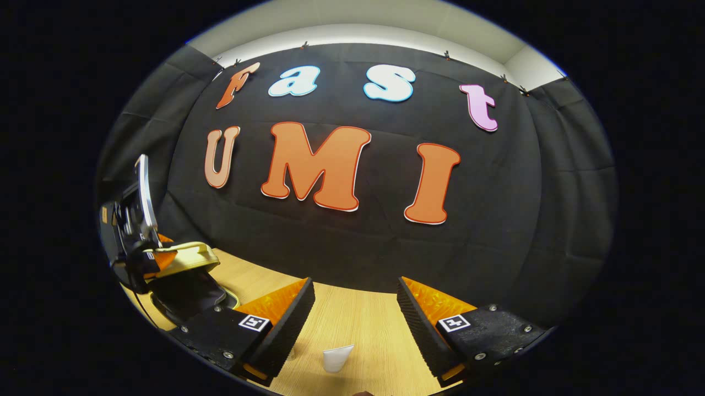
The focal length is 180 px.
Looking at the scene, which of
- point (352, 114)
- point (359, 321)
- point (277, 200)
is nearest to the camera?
point (359, 321)

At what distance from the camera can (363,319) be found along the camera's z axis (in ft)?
1.427

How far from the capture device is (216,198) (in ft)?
1.863

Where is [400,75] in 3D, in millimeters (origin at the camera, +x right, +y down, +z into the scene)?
(161, -525, 456)

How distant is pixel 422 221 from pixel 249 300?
0.617 m

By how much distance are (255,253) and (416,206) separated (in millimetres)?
633

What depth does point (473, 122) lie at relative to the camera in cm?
45.8

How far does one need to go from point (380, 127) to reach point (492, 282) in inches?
33.42

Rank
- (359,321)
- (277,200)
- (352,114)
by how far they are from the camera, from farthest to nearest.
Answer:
(277,200), (352,114), (359,321)

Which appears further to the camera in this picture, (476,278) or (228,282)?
(476,278)

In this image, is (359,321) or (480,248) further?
(480,248)

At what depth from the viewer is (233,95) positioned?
20.03 inches

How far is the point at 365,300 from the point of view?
0.545 metres

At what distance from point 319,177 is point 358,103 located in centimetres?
30.5

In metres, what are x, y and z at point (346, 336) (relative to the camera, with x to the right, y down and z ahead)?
(-0.024, 0.403, 0.340)

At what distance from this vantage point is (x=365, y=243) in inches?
21.68

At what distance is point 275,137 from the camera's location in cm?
51.1

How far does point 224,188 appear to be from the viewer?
0.556 metres

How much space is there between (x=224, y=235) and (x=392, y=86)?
0.933 m

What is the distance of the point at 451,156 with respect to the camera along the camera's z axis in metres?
0.484

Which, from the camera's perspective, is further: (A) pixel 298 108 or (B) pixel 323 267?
(B) pixel 323 267

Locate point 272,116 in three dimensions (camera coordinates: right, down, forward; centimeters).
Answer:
(-29.4, -35.4, 50.7)

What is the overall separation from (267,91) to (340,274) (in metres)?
0.855
